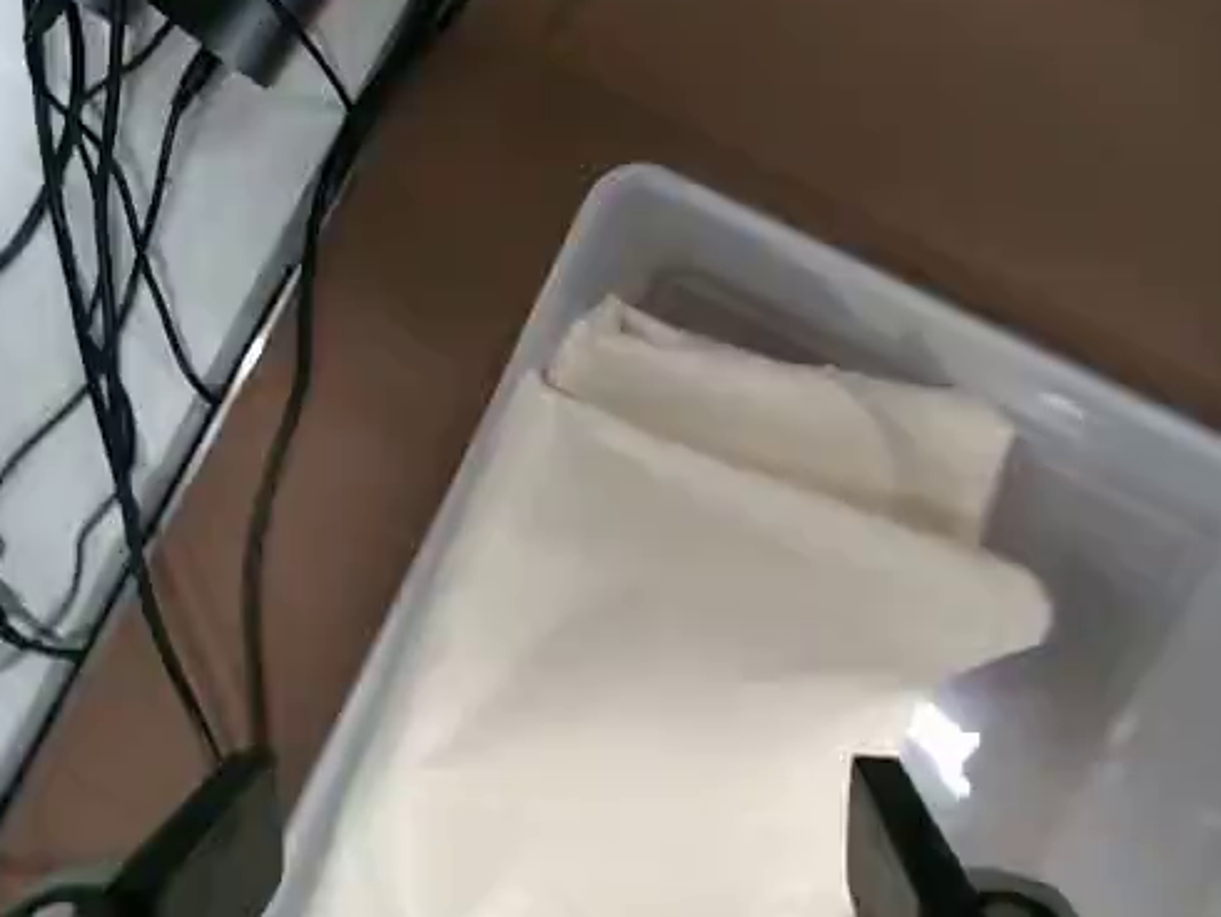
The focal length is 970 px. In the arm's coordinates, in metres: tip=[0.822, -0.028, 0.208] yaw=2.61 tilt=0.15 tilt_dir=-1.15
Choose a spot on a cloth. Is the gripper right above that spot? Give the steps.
Cloth: at (711, 579)
Spot straight below the gripper: (655, 620)
Gap right in the image ~ 0.015 m
Gap up in the image ~ 0.011 m
Image right, in the arm's axes = (cos(yaw), sin(yaw)) = (cos(2.61), sin(2.61)) = (-0.862, 0.507)
Image up, in the arm's axes = (-sin(yaw), cos(yaw)) = (-0.507, -0.862)
Move = gap right * image right + gap up * image up = 0.015 * (-0.862, 0.507) + 0.011 * (-0.507, -0.862) = (-0.019, -0.002) m
Goal = tip + move = (0.822, -0.028) + (-0.019, -0.002) = (0.803, -0.030) m
Length of the move = sqrt((-0.019)**2 + (-0.002)**2) = 0.019 m
Lined up (within 0.02 m)? 0.019 < 0.02, so yes
